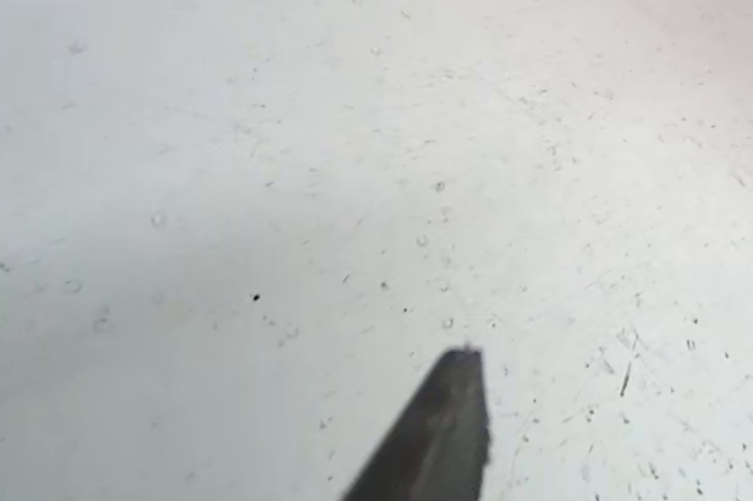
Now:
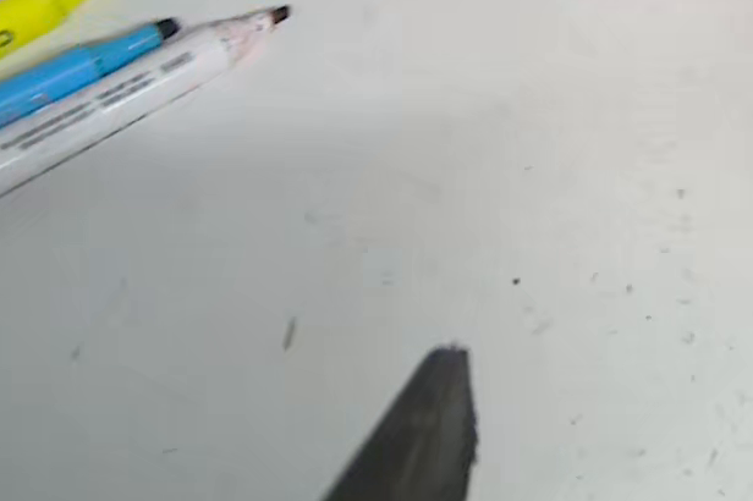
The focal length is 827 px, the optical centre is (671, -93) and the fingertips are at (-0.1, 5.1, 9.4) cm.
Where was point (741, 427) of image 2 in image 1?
[505, 398]
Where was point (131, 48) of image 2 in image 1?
out of view
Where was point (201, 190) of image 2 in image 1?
out of view
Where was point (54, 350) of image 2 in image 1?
out of view
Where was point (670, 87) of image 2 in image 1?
[425, 87]
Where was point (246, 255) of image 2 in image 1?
out of view
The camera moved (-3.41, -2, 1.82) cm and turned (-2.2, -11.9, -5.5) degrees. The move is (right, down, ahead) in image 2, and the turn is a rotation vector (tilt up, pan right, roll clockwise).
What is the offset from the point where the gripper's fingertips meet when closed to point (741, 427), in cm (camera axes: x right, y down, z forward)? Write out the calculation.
In image 1: (505, 398)
Lens distortion: small
With the camera's turn undone = (505, 398) rotated by (2.2, 11.9, 5.5) degrees = (638, 335)
Disparity in x = 638 - 741 = -103 px
Pixels from centre = 638 - 671 = -33 px
Depth = (focal length · move right - pixels from centre · move ahead) / disparity = (827 · (-3.41) - (-33) · 1.82) / (-103) = (-2820.07 - (-60.06)) / (-103) = -2760.01 / (-103) = 26.8 cm
Right of the camera ≈ 2.3 cm
Down from the camera ≈ 15.8 cm
From the fingertips = (right, down, depth) - fingertips = (2.3, 15.8, 26.8) - (-0.1, 5.1, 9.4) = (2.4, 10.7, 17.4) cm
If I closed now, would that point be between the fingertips? no
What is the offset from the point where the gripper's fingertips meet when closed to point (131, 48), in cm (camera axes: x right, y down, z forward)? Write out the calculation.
In image 1: out of view, so can't triangulate
Depth ≈ 26.1 cm
Right of the camera ≈ -17.1 cm
Down from the camera ≈ 4.2 cm
From the fingertips = (right, down, depth) - fingertips = (-17.1, 4.2, 26.1) - (-0.1, 5.1, 9.4) = (-17.0, -0.9, 16.7) cm
If I closed now, would that point be between the fingertips? no
